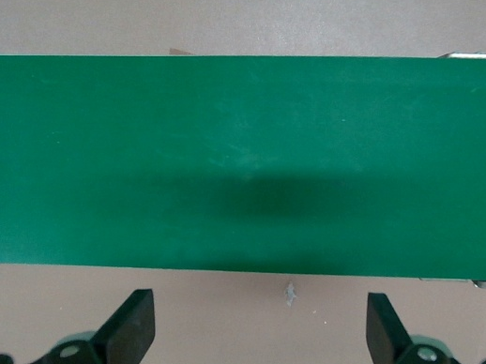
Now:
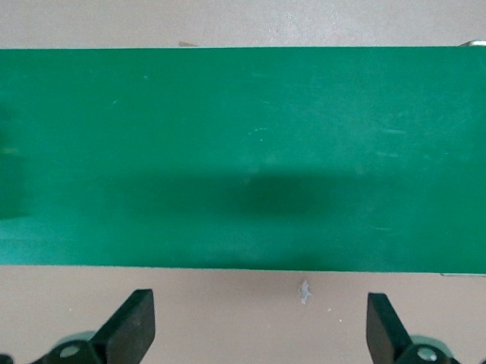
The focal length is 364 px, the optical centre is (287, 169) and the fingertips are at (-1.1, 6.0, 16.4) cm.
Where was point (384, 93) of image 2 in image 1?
[371, 100]
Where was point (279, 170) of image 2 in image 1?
[276, 173]
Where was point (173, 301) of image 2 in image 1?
[167, 302]
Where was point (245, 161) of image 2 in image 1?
[242, 164]
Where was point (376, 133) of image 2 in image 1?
[367, 139]
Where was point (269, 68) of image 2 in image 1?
[256, 76]
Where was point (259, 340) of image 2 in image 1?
[247, 340]
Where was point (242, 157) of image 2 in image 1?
[239, 159]
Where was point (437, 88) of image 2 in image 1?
[419, 98]
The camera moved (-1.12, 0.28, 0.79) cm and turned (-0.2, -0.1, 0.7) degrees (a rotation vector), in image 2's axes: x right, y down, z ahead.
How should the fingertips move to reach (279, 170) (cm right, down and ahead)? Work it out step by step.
Match in image 1: (276, 173)
Lens distortion: small
Corrected for the turn = (276, 173) rotated by (0.2, 0.1, -0.7) degrees = (277, 172)
Disparity in x = 277 - 279 = -2 px, too small to triangulate
Estimated depth ≈ 24.0 cm
Right of the camera = (x - centre x) * depth / focal length = (279 - 287) * 24.0 / 364 = -0.5 cm
Down from the camera = (y - centre y) * depth / focal length = (170 - 169) * 24.0 / 364 = 0.1 cm
From the fingertips = (right, down, depth) - fingertips = (-0.5, 0.1, 24.0) - (-1.1, 6.0, 16.4) = (0.6, -5.9, 7.6) cm
Would closing now pinch that exact spot? no
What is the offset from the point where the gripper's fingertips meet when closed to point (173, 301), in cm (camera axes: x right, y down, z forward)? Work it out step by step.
Match in image 1: (167, 302)
Lens distortion: small
Corrected for the turn = (167, 302) rotated by (0.2, 0.1, -0.7) degrees = (169, 302)
Disparity in x = 169 - 173 = -4 px, too small to triangulate
Estimated depth ≈ 33.5 cm
Right of the camera ≈ -10.6 cm
Down from the camera ≈ 12.3 cm
From the fingertips = (right, down, depth) - fingertips = (-10.6, 12.3, 33.5) - (-1.1, 6.0, 16.4) = (-9.5, 6.3, 17.1) cm
Would closing now pinch that exact spot? no
